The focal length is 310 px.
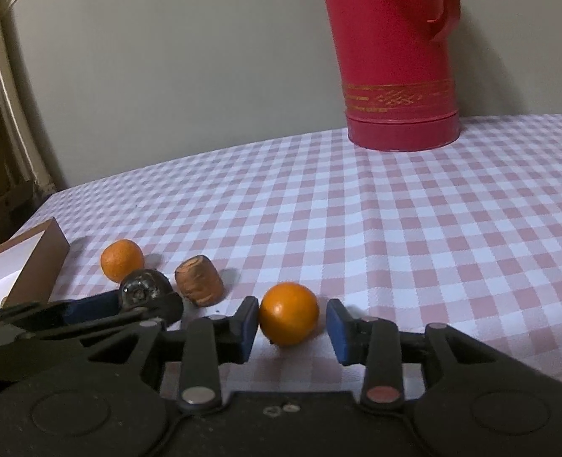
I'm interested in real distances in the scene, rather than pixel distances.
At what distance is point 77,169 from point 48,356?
69.7 centimetres

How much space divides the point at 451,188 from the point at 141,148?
542mm

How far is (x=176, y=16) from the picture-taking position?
410mm

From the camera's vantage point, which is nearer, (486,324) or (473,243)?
(486,324)

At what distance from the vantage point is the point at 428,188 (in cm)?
25.7

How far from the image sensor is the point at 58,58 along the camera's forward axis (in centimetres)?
47.1

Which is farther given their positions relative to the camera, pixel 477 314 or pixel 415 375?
pixel 477 314

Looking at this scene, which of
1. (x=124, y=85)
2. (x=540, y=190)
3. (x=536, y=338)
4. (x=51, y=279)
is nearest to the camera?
(x=536, y=338)

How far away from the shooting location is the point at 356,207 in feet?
0.845

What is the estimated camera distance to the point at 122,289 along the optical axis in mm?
192

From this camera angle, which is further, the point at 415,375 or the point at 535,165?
the point at 535,165

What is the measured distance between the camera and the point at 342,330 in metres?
0.102

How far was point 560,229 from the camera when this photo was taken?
165 mm

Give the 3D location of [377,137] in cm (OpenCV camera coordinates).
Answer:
(11.1, -10.5, 34.2)

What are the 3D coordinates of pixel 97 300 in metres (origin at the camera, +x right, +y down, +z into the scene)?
(-0.121, 0.047, 0.177)

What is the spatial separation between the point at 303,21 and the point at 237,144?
0.235 m

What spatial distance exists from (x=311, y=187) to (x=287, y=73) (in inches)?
9.30

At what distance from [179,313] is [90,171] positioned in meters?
0.608

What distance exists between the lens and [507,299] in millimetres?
140

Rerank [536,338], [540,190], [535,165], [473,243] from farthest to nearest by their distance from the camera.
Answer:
[535,165]
[540,190]
[473,243]
[536,338]

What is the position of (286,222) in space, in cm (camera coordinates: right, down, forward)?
(0.4, -0.5, 26.6)

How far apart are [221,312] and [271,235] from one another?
84 millimetres

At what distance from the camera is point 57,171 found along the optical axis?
63.9 cm
